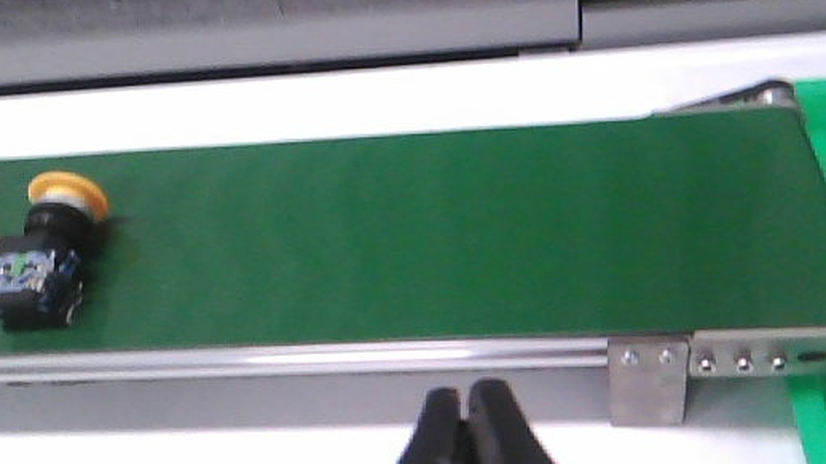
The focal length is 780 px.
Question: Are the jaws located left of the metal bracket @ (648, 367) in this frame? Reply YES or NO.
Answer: YES

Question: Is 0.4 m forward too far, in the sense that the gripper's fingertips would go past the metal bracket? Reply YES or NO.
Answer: YES

